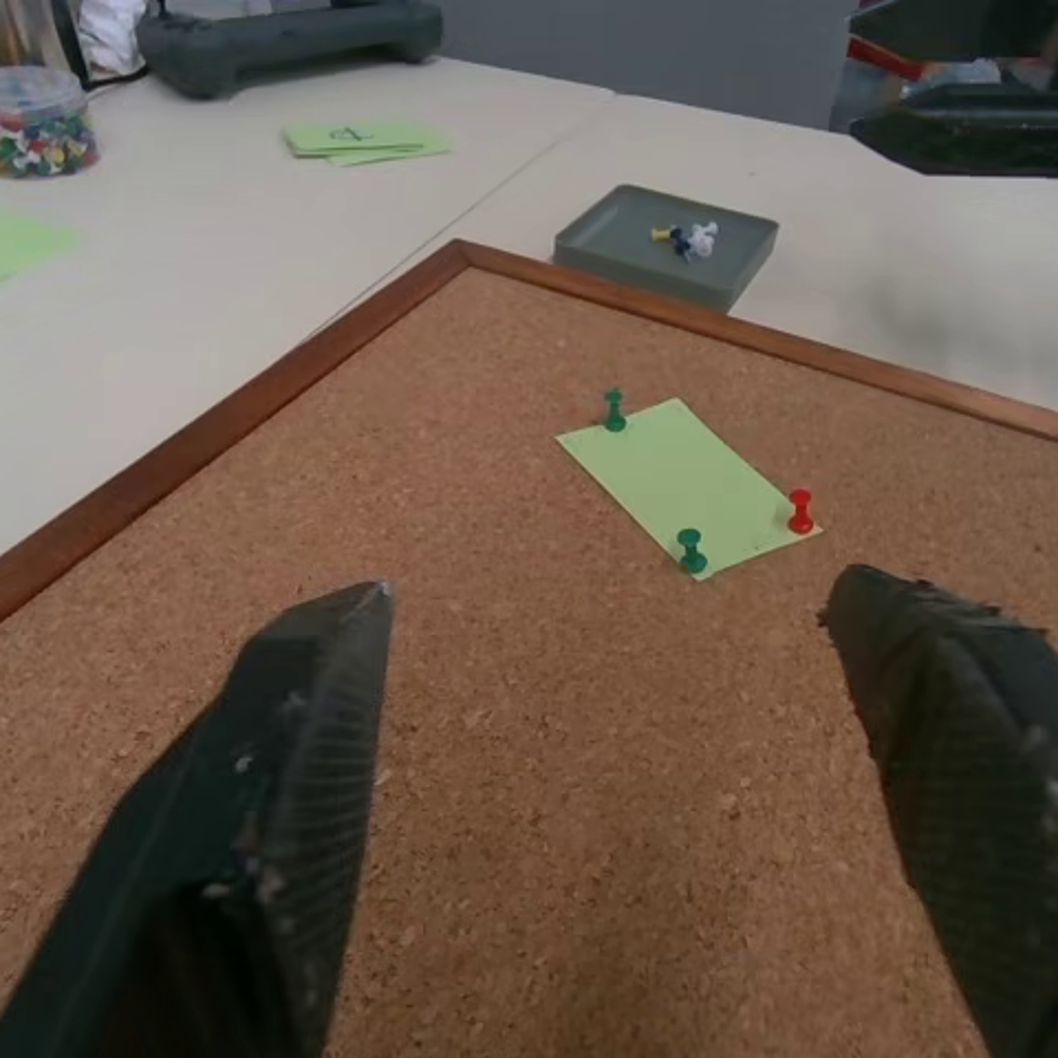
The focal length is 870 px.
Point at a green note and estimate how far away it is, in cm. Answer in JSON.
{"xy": [666, 468], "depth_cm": 28.1}
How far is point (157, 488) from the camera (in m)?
0.26
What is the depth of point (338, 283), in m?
0.39
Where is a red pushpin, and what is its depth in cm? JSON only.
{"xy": [799, 497], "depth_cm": 26.3}
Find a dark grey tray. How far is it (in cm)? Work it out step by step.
Pixel: (607, 243)
Endpoints: (580, 218), (756, 268)
Apparent size = √((756 − 580)² + (268 − 218)²) = 183 px
Physical size ≈ 9.3 cm
Distance = focal length × physical size / apparent size = 870 × 9.3 / 183 = 44.2 cm
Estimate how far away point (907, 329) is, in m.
0.39
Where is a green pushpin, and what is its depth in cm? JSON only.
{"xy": [695, 563], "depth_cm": 24.5}
